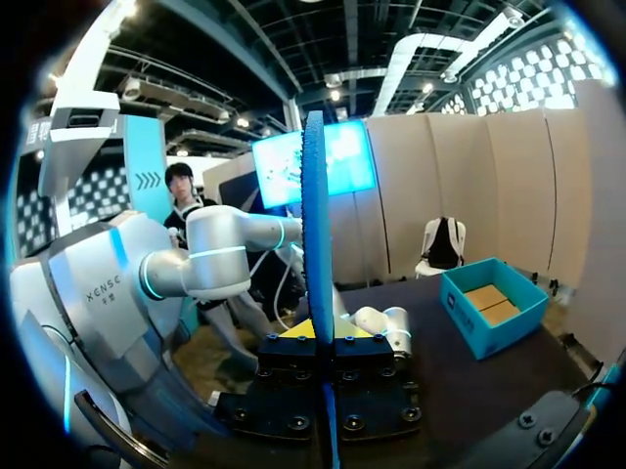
Which is closer: the point at (414, 248), the point at (338, 131)?
Answer:
Checking the point at (414, 248) against the point at (338, 131), the one with less depth is the point at (338, 131).
Which is closer: the point at (483, 238), the point at (368, 74)?
Answer:
Checking the point at (483, 238) against the point at (368, 74), the one with less depth is the point at (483, 238).
Which is closer: the point at (245, 200), the point at (210, 319)?
Answer:
Checking the point at (245, 200) against the point at (210, 319), the one with less depth is the point at (210, 319).
the depth at the point at (207, 170)?
Answer:
The point at (207, 170) appears at a camera distance of 2.42 meters.
